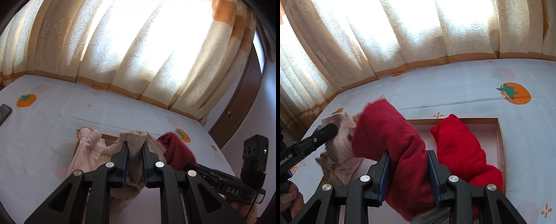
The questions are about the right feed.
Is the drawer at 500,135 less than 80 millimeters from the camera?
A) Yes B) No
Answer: B
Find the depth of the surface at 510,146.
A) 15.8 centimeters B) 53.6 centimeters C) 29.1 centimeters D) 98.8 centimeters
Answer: A
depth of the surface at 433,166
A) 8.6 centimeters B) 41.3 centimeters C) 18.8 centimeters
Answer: A
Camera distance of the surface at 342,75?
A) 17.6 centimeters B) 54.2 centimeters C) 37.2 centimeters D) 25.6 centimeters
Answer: B
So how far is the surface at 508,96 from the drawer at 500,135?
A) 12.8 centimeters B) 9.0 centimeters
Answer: A
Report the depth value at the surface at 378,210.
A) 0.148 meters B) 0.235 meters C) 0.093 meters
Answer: A
